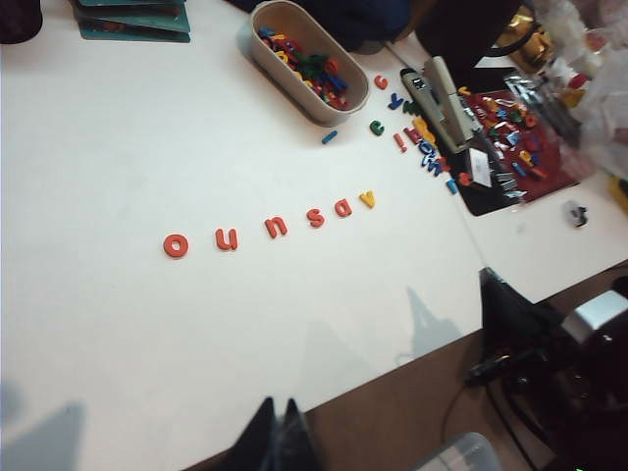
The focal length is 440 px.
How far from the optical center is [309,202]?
0.575m

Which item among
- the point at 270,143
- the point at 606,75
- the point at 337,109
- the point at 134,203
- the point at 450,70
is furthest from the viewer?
the point at 606,75

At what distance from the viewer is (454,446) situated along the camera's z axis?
549mm

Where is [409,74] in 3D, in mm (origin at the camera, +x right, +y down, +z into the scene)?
(149, -279, 766)

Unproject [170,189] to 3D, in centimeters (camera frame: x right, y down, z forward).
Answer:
(-16.8, -5.2, 49.3)

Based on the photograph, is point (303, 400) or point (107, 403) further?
point (303, 400)

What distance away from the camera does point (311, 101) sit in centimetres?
60.2

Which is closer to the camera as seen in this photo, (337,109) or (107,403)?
(107,403)

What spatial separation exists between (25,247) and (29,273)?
0.025m

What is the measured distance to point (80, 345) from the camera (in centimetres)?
39.7

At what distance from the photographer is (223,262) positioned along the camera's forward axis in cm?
48.9

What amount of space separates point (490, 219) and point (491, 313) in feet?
1.019

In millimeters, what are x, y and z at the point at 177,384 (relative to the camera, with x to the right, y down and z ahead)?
(-137, 139, 421)

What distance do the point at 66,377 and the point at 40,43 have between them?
1.179ft

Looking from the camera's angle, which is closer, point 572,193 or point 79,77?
point 79,77

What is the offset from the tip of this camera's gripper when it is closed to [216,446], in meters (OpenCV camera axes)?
(-0.089, 0.157, 0.321)

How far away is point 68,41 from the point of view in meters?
0.504

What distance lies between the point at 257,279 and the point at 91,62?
1.017 ft

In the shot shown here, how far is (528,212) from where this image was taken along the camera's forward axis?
78.8 cm

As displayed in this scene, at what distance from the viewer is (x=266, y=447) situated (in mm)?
85

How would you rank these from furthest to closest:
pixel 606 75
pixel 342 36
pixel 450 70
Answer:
pixel 606 75, pixel 450 70, pixel 342 36

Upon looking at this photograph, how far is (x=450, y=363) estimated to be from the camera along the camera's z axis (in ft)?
4.636

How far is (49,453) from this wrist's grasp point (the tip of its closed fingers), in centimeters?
36.3

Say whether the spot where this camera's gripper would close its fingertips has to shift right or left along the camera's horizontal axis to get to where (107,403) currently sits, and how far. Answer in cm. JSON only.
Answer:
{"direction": "left", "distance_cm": 17.8}

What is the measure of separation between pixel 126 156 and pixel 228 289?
18.2cm

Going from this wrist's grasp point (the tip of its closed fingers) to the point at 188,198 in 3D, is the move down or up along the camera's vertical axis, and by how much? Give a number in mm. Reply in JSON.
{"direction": "up", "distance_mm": 81}

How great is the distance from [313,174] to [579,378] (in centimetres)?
37.6
